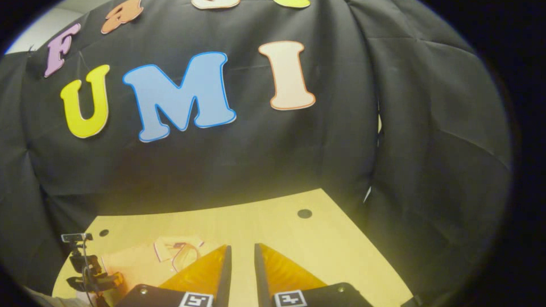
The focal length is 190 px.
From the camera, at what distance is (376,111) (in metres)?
0.667

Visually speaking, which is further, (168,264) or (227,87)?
(227,87)

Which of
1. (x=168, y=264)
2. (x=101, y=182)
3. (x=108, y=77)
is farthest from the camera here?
(x=101, y=182)

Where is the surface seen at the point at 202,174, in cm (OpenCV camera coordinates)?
(-26.5, 8.7, 64.5)

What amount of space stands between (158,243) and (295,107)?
0.737 meters

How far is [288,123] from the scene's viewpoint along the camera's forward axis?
0.678m

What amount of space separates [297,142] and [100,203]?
93.6 centimetres

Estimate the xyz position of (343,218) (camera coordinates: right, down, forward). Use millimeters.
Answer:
(264, 255, 591)

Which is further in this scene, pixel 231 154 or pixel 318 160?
pixel 318 160

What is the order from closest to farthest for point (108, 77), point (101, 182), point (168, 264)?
point (168, 264) → point (108, 77) → point (101, 182)

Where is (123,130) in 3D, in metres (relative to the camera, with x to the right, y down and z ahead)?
(-0.533, -0.110, 0.496)

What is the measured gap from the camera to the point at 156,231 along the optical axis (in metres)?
0.512

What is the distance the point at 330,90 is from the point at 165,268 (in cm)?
89.3

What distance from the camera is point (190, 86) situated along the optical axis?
54.3 cm

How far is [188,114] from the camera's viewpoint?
0.569 meters

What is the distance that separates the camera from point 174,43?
475 mm

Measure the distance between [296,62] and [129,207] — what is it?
965 millimetres

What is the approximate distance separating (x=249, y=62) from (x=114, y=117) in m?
0.550

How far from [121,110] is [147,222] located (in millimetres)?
517

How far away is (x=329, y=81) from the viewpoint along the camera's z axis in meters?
0.650

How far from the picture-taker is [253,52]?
0.571m

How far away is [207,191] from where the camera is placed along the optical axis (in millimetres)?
670

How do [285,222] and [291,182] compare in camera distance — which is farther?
[291,182]
